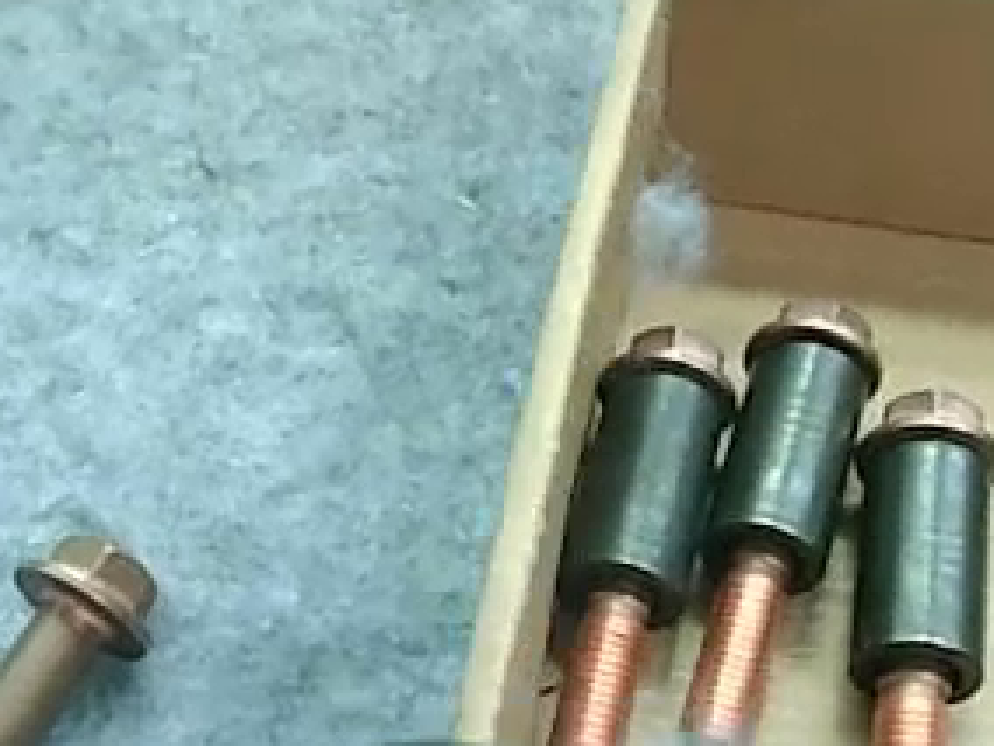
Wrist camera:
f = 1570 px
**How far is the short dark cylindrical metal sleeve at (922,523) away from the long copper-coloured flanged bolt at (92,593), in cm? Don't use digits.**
eleven centimetres

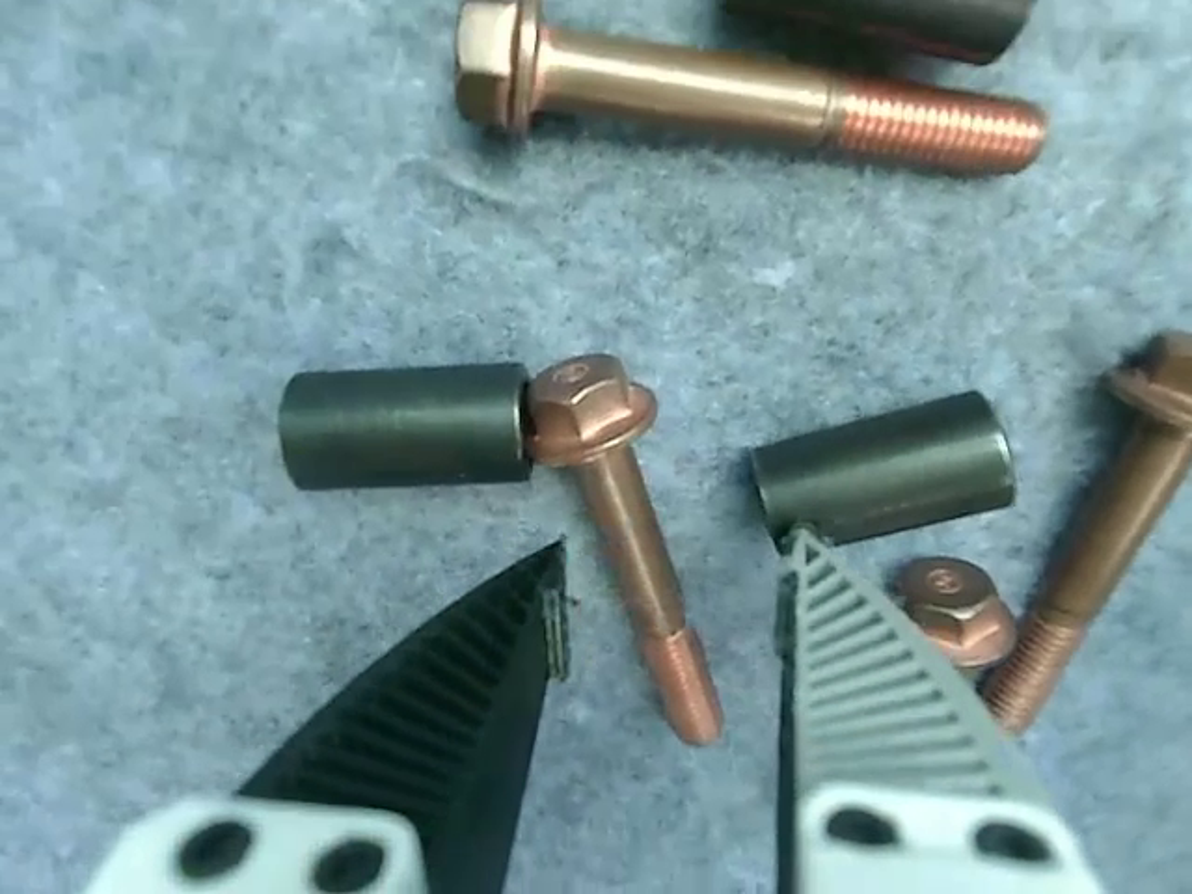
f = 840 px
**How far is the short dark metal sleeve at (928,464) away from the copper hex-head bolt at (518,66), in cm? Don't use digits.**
eight centimetres

